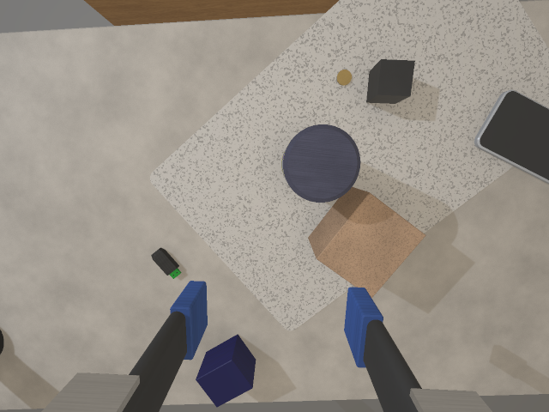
### For the log: distance between the coin @ column 344, row 77 and the block @ column 226, row 371?
40.0 centimetres

### For the log: distance between the can @ column 321, row 163 and the plug @ column 165, row 263?
25.8 centimetres

### For the log: distance between the cube @ column 390, row 81 and the box @ column 364, row 239?
17.6 centimetres

### For the log: distance between the phone @ column 517, row 134 and the spot at column 15, row 142?
64.3 centimetres

### For the log: distance between the spot at column 187, row 260 and the spot at column 371, row 1?
40.2 centimetres

### For the log: distance between the spot at column 347, row 39 and the spot at column 326, row 279?
30.9 centimetres

